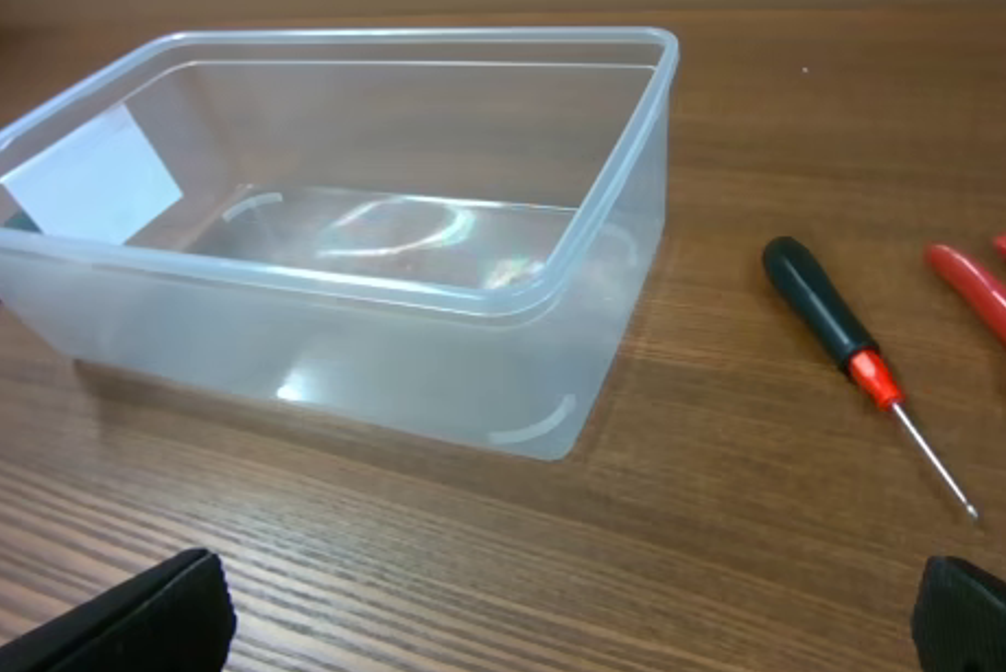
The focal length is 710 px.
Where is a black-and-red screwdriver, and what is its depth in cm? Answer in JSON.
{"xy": [797, 276], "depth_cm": 30.8}
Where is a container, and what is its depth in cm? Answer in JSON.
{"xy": [342, 211], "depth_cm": 42.8}
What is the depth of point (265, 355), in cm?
27.8
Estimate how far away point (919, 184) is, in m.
0.368
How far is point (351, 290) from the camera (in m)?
0.215
